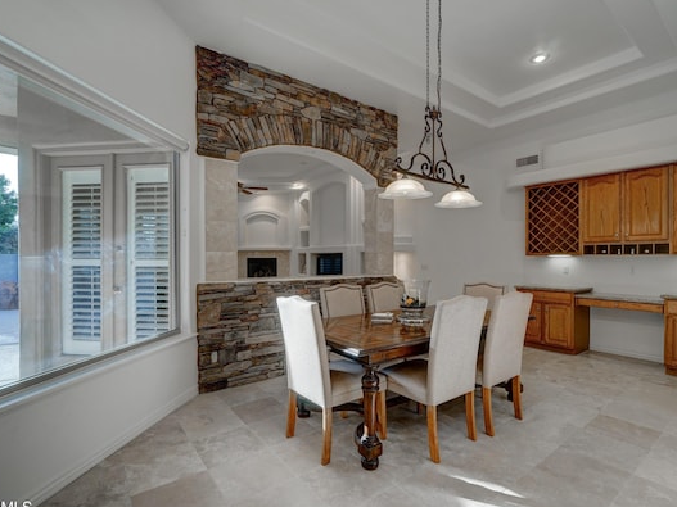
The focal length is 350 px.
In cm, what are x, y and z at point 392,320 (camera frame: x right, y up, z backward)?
(45, -55, -286)

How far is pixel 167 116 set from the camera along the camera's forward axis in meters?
2.88

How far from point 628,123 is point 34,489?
20.4 feet

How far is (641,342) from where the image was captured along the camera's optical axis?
13.5 feet

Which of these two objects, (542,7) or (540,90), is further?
(540,90)

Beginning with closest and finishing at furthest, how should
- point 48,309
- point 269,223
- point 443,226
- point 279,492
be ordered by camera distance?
point 279,492 < point 48,309 < point 443,226 < point 269,223

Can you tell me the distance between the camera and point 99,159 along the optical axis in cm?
271

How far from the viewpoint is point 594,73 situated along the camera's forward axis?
370 cm

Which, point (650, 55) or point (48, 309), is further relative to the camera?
point (650, 55)

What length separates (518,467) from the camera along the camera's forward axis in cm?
204

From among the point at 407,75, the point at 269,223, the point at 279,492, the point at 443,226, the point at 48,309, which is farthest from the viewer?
the point at 269,223

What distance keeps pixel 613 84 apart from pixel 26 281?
218 inches

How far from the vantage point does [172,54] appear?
2932 millimetres

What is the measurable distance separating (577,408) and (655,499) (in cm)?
112

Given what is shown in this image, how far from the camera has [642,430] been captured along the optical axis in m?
2.43

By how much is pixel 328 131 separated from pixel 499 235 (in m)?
3.28

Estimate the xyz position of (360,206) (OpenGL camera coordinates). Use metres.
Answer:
(0.47, 0.99, -7.33)

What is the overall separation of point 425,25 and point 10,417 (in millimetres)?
3928

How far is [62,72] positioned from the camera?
6.55 ft

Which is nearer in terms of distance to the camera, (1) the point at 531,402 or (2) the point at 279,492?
(2) the point at 279,492

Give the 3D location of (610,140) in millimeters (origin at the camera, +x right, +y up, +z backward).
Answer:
(3370, 1396, -4219)

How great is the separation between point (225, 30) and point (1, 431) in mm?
3053

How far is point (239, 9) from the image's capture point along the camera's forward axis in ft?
9.01
